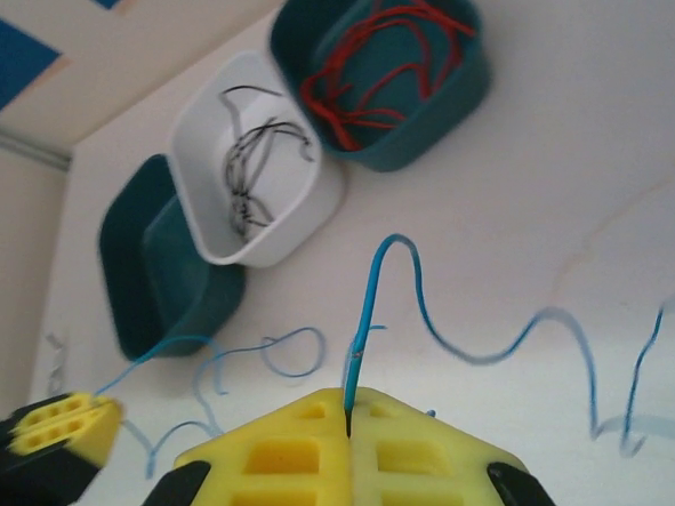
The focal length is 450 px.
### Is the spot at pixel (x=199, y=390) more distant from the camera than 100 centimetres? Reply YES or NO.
NO

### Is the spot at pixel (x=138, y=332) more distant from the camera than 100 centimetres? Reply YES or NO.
NO

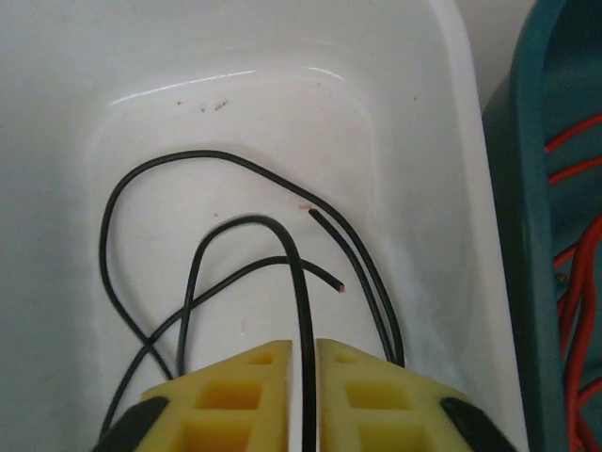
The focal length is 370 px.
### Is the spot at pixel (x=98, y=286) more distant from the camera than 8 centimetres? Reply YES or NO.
YES

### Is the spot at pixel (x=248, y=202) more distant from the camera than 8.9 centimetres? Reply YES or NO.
YES

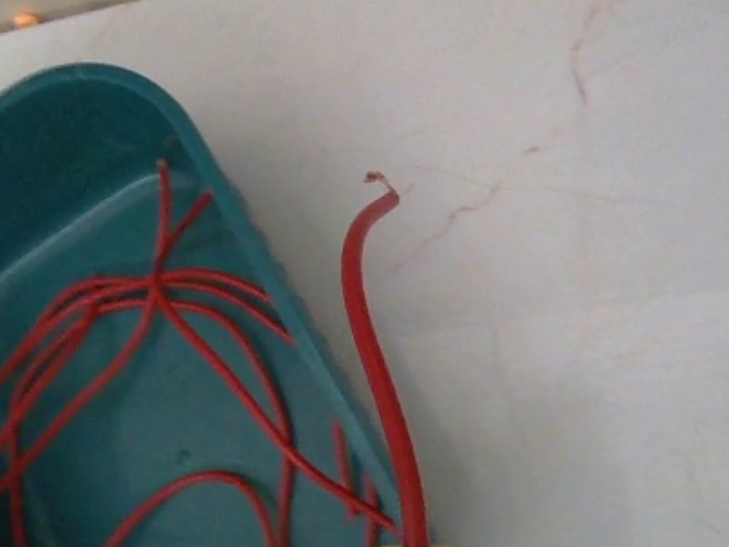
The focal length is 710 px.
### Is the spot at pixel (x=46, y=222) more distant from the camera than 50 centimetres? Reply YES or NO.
NO

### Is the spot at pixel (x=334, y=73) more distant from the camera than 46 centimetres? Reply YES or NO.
NO

